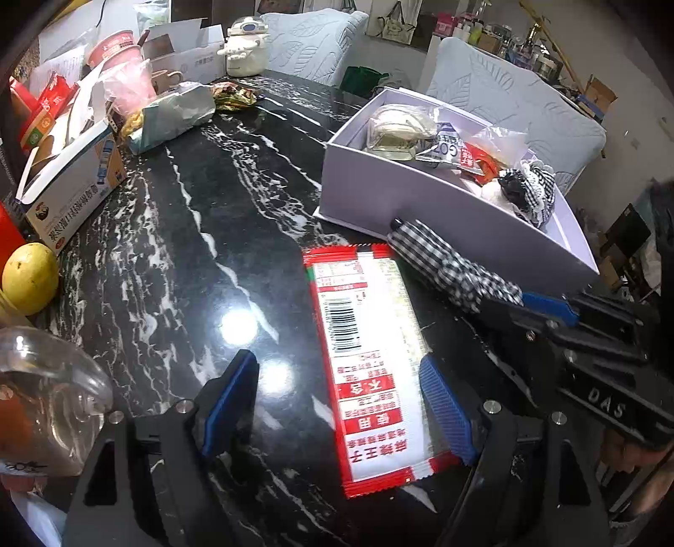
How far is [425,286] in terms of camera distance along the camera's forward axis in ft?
0.515

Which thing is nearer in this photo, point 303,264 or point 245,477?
point 245,477

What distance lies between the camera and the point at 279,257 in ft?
0.515

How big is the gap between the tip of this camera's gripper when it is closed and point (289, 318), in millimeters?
30

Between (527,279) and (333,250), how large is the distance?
14.2cm

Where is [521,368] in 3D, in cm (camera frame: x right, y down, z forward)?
(12.5, 5.7, 13.4)

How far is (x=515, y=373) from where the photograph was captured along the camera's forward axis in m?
0.132

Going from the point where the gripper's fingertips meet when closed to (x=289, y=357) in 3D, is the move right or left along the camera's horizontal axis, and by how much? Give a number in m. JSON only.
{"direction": "left", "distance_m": 0.023}

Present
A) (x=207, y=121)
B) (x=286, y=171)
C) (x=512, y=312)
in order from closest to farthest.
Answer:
1. (x=512, y=312)
2. (x=286, y=171)
3. (x=207, y=121)

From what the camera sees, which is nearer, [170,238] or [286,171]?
[170,238]

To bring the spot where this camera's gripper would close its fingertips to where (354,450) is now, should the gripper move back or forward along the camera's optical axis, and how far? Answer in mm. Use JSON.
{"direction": "back", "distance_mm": 32}

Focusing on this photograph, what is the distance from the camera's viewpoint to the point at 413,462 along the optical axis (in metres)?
0.097

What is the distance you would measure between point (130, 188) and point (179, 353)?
0.187 meters

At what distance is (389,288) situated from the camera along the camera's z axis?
0.481ft

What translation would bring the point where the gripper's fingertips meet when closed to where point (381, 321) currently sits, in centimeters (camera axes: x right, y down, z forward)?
(2.4, -1.5, 0.4)

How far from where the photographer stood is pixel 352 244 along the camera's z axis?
171 mm

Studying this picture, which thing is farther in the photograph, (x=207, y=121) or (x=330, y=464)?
(x=207, y=121)

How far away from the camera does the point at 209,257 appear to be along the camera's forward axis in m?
0.150

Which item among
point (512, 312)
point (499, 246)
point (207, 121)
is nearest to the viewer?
point (512, 312)

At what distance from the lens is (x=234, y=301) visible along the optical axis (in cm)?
13.6

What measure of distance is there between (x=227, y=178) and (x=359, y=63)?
89.79 inches

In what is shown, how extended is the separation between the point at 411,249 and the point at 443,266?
0.070 ft

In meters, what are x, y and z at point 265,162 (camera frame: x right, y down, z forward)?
(-0.065, -0.114, 0.215)

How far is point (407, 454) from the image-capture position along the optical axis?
99mm

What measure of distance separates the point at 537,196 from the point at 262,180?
233mm

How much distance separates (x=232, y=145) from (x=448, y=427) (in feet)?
0.959

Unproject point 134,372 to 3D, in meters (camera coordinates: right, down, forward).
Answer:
(-0.109, 0.048, 0.103)
